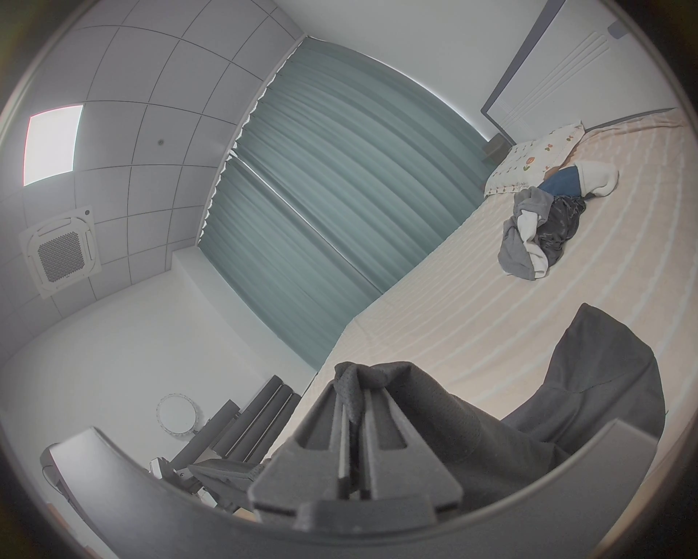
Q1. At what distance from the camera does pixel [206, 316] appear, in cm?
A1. 231.0 cm

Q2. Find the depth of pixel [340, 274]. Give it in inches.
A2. 78.2 in

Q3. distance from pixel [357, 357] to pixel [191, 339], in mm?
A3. 2508 mm

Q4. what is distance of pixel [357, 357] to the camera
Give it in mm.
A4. 890 mm

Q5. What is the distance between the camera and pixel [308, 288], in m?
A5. 2.176 m

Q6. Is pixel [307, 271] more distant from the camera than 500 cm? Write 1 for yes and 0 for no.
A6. 0

